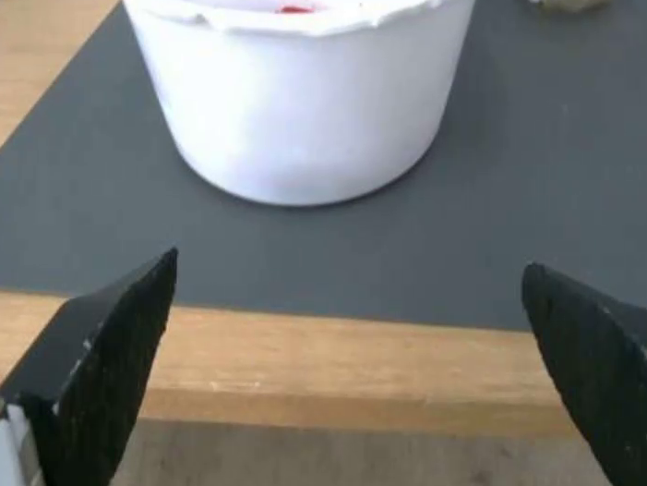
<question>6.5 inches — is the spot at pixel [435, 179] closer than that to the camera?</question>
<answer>No</answer>
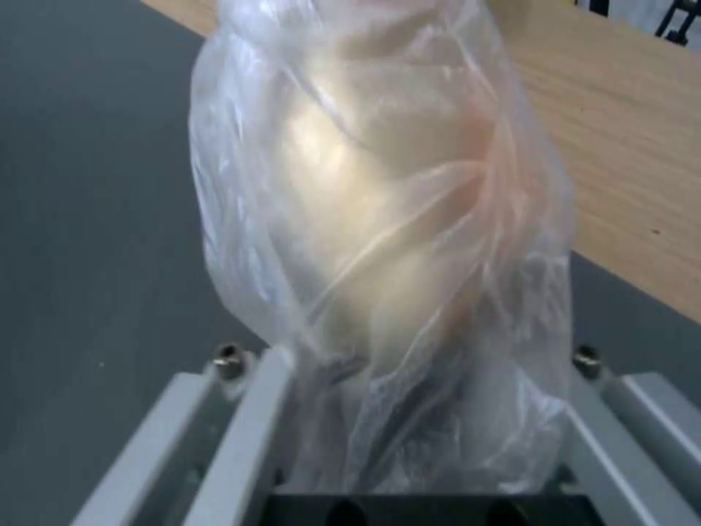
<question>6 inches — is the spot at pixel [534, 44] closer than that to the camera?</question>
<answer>No</answer>
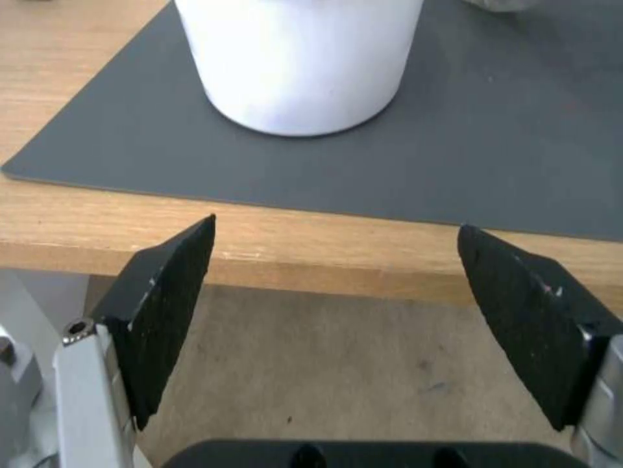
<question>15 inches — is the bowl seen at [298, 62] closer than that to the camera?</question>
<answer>Yes</answer>
